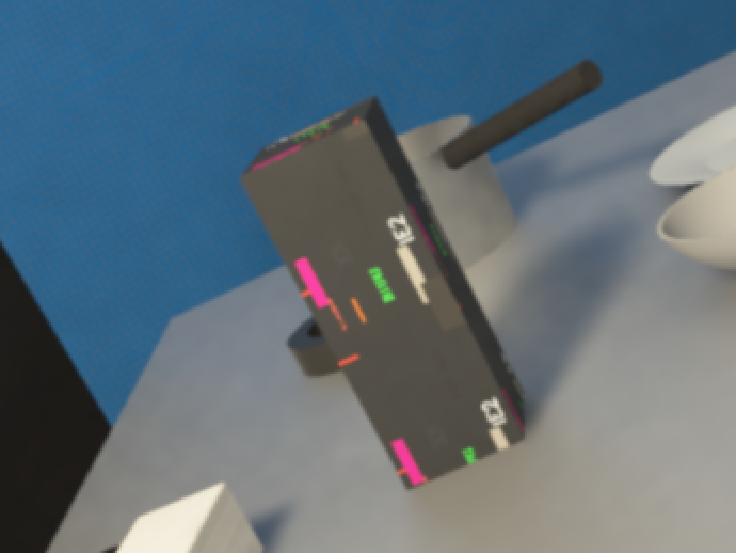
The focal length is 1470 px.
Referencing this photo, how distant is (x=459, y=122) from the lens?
124.9 centimetres

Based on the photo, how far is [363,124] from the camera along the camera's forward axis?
2.450 ft

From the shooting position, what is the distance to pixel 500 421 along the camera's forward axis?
0.787 metres

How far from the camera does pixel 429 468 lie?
799mm

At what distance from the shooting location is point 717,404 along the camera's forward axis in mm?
712

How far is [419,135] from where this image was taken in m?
1.291

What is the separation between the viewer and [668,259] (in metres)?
0.951
